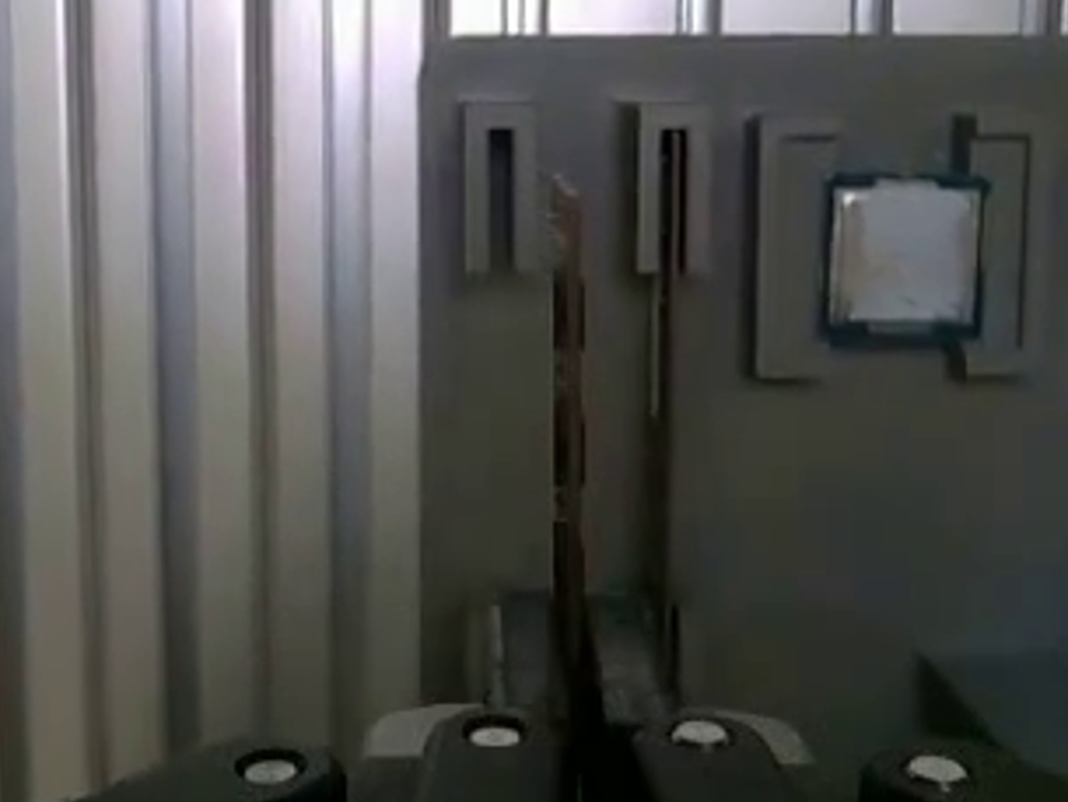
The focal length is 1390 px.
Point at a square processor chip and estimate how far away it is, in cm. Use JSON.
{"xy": [901, 257], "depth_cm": 29.7}
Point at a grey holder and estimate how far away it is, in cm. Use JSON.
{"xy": [814, 558], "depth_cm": 31.6}
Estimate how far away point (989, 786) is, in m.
0.109
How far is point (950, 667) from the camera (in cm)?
31.5
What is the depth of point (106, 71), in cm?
30.6
